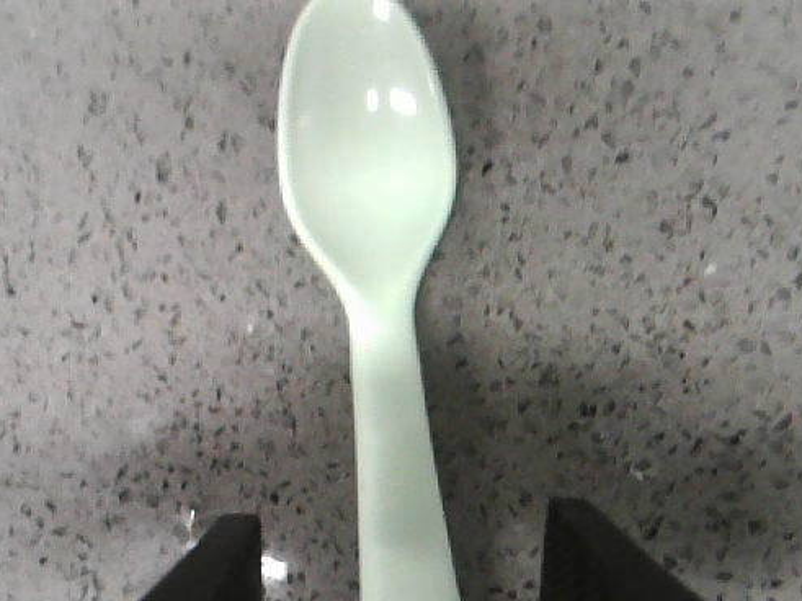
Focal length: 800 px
In the wrist camera image, what side-to-side and up-down translation aligns the tool tip with the pale mint plastic spoon @ (368, 159), in millimetres? Leave out the unit. Count right and up as positive. [-5, +53]
By how much should the gripper move forward to bring its tips level with the pale mint plastic spoon @ (368, 159), in millimetres? Leave out the unit. 53
